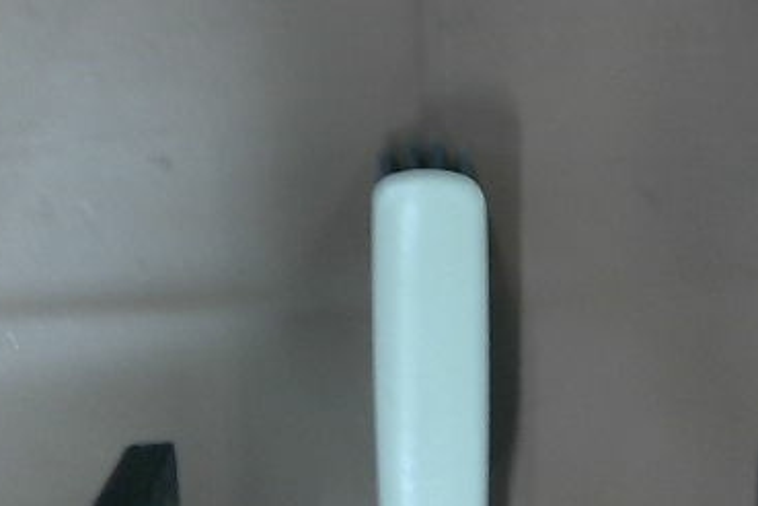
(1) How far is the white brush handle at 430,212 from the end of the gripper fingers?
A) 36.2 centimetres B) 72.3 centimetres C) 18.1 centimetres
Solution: C
